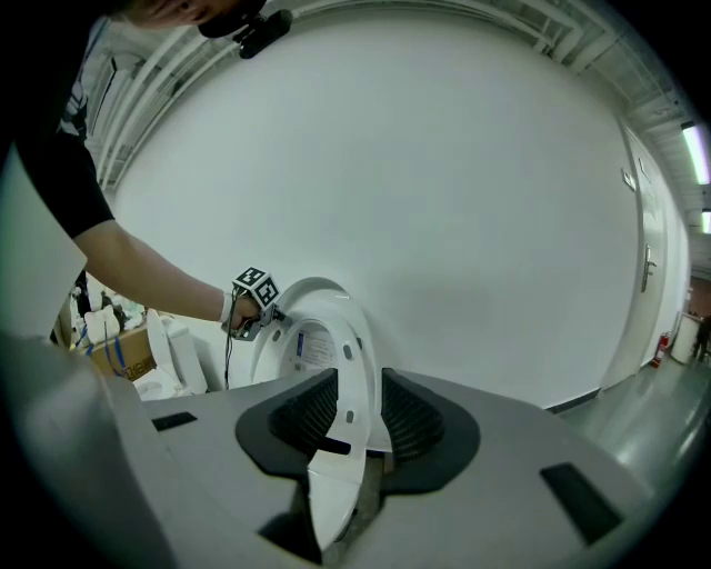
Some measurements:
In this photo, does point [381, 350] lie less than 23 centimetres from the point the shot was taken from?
No
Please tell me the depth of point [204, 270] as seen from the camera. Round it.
From where the picture was taken, point [204, 270] is about 68 centimetres away.
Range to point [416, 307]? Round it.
The z-distance from the camera to point [416, 307] is 52 centimetres.
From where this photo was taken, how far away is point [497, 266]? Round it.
The camera sees point [497, 266] at a depth of 45 centimetres.
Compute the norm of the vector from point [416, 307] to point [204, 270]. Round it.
Going straight from point [416, 307] to point [204, 270] covers 98 centimetres.
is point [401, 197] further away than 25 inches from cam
No
